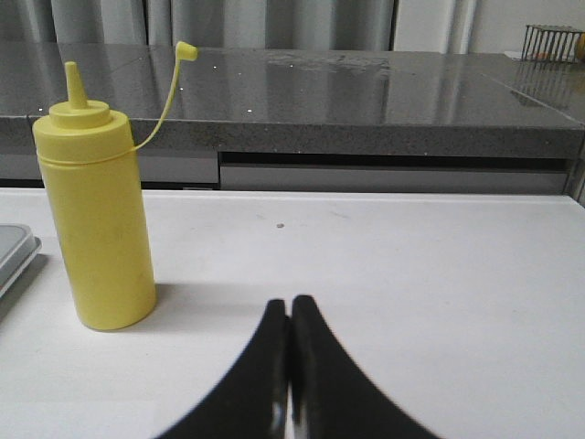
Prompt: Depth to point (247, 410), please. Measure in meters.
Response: 0.068 m.

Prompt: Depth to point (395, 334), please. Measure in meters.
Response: 0.362 m.

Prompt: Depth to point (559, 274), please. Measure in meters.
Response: 0.440 m.

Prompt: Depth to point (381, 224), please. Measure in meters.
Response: 0.522 m.

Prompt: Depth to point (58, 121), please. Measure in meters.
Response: 0.293 m.

